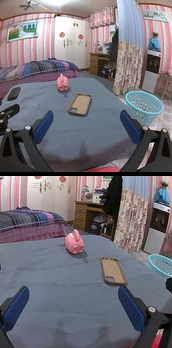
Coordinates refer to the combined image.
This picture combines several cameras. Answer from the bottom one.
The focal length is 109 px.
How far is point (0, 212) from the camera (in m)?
1.763
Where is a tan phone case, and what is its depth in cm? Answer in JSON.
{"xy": [113, 271], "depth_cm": 36.2}
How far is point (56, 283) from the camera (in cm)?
30.3
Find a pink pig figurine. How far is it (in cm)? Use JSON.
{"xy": [74, 245], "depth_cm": 43.4}
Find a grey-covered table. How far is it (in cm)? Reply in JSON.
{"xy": [55, 303], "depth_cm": 24.2}
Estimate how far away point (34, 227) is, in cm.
118.0
